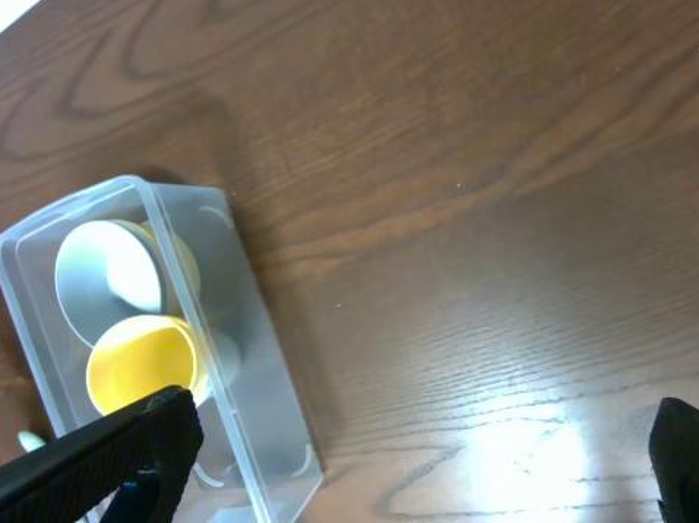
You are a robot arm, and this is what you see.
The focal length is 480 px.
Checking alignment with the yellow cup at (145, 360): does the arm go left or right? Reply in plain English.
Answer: To bring the tool in line with the yellow cup at (145, 360), nudge it left.
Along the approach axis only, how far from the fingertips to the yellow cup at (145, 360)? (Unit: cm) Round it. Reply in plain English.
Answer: The forward offset of the yellow cup at (145, 360) from the gripper's fingertips along the gripper's pointing direction is 22 cm.
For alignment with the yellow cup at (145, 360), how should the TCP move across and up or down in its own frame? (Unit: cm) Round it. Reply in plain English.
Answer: The alignment correction needed for the yellow cup at (145, 360) in gripper coordinates is 21 cm left and 15 cm down.
